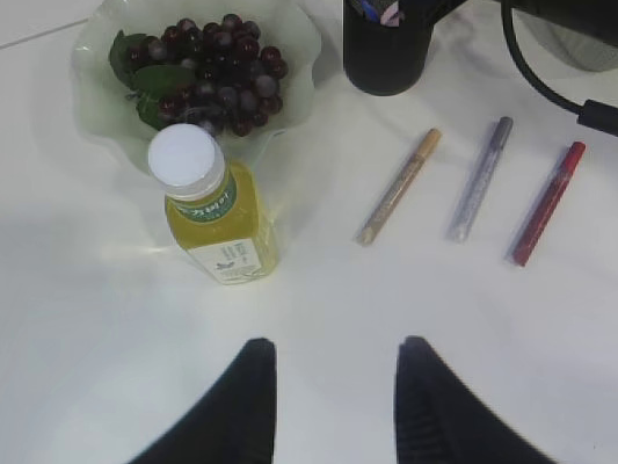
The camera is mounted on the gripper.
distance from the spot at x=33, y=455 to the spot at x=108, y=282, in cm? roughly 14.6 centimetres
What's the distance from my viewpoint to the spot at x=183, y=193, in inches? roughly 12.4 inches
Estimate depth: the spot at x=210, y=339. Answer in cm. roughly 48.6 centimetres
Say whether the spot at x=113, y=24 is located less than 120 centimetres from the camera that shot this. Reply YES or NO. YES
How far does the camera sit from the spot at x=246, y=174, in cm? roughly 38.8 centimetres
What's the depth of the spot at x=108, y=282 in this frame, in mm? roughly 505 millimetres
